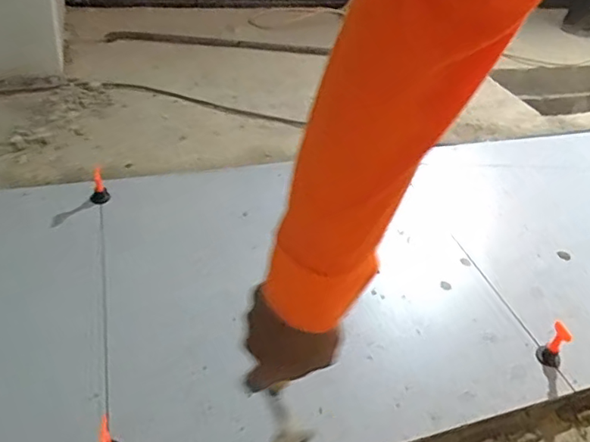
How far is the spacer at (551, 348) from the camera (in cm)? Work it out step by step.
Endpoints: (567, 328), (542, 366)
Real size ≈ 6.5 cm
Apparent size = sqrt((567 - 542)^2 + (366 - 328)^2) = 45 px
Focal length ≈ 530 px
Distance from the camera = focal length * real size / apparent size = 530 * 6.5 / 45 = 76.6 cm
